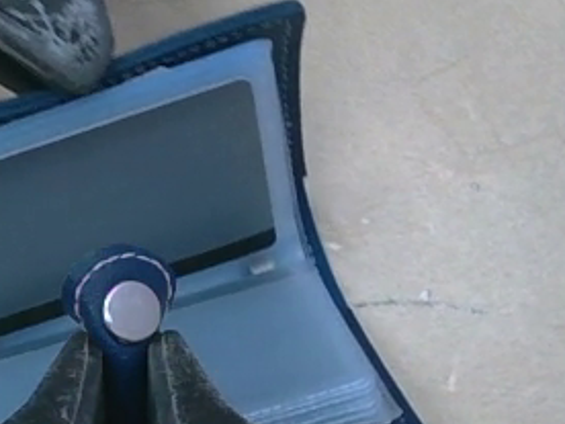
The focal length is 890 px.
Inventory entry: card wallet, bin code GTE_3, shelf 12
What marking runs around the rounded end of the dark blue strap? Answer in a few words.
A line of pale stitching
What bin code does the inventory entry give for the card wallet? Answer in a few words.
Bin code GTE_3
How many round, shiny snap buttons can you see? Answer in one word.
One
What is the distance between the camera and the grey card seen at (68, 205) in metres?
Approximately 0.182 metres
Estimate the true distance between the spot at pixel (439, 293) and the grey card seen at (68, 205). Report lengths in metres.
Approximately 0.092 metres
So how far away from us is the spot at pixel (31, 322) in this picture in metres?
Approximately 0.202 metres
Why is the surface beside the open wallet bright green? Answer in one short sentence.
The surface isn't bright green; it is a pale beige.
